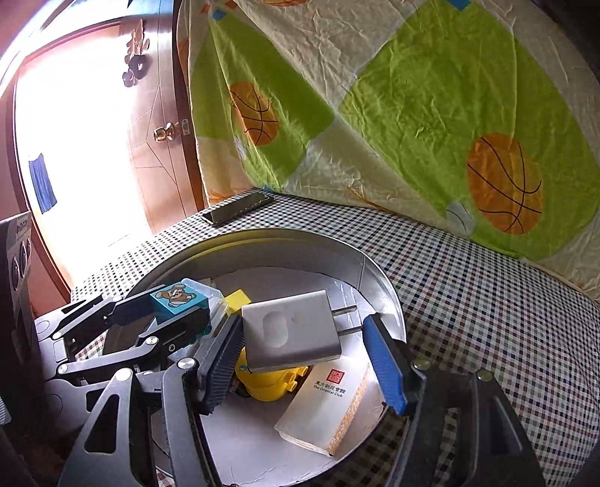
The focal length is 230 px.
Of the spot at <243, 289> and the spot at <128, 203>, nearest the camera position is the spot at <243, 289>.
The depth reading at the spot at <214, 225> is 434 millimeters.
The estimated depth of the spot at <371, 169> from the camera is 392 millimeters.
